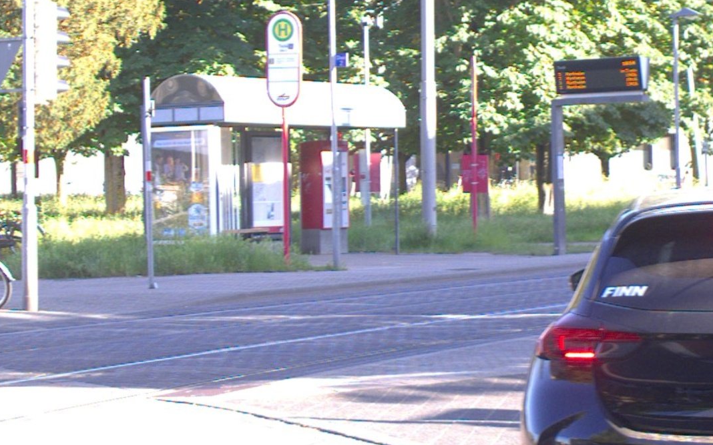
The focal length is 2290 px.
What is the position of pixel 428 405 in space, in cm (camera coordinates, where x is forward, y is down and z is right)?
(1498, 119, 47)

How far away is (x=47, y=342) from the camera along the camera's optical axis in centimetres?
2088

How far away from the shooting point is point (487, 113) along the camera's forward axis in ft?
174

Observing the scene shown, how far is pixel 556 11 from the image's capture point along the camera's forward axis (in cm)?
5170

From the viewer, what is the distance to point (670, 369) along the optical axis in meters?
7.27

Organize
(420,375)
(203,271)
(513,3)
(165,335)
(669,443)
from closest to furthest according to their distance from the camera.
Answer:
(669,443) < (420,375) < (165,335) < (203,271) < (513,3)

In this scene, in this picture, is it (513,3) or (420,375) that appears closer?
(420,375)

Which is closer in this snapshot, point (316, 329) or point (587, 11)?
point (316, 329)

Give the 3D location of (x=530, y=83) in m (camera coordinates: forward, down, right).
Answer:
(53.18, -3.20, 4.05)

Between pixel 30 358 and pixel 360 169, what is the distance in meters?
22.3

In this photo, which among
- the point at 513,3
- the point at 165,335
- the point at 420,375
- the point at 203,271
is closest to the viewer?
the point at 420,375

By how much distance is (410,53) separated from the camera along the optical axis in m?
53.0

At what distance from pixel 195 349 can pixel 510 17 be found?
3419 centimetres

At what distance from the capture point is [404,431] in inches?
523

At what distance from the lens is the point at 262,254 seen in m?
32.7

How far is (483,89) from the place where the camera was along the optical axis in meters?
52.4

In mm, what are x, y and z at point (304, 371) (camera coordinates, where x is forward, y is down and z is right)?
(17426, 1124, -396)

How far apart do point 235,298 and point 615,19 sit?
3104 centimetres

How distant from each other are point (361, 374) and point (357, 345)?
3.26 metres

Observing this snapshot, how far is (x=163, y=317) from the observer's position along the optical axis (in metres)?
23.6

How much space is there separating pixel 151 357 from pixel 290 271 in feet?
39.0

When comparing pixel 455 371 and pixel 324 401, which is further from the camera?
pixel 455 371

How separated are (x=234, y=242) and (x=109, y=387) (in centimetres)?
1662
